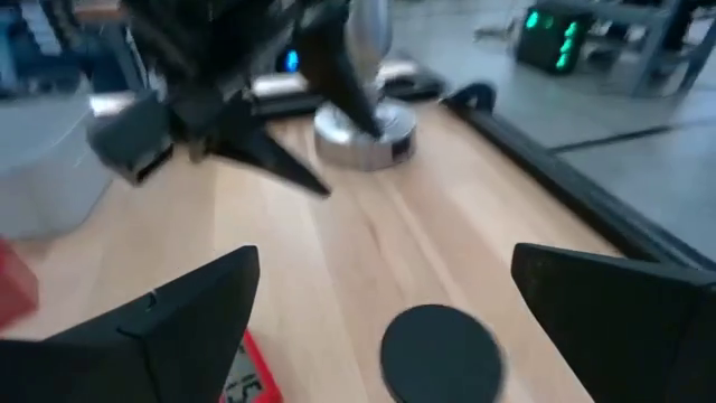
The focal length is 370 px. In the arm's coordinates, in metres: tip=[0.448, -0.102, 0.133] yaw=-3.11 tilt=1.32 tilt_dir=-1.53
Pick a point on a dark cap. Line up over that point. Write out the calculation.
Dark cap: at (440, 353)
Spot straight below the gripper: (389, 354)
Gap right in the image: about 0.019 m
Gap up in the image: about 0.000 m
Image right, in the arm's axes = (cos(yaw), sin(yaw)) = (cos(-3.11), sin(-3.11)) = (-1.000, -0.032)
Image up, in the arm's axes = (-sin(yaw), cos(yaw)) = (0.032, -1.000)
Move = gap right * image right + gap up * image up = 0.019 * (-1.000, -0.032) + 0.000 * (0.032, -1.000) = (-0.019, -0.001) m
Target = tip + move = (0.448, -0.102) + (-0.019, -0.001) = (0.429, -0.103) m
Length of the move = sqrt((-0.019)^2 + (-0.001)^2) = 0.019 m
Already lined up (within 0.02 m)? 0.019 < 0.02, so yes
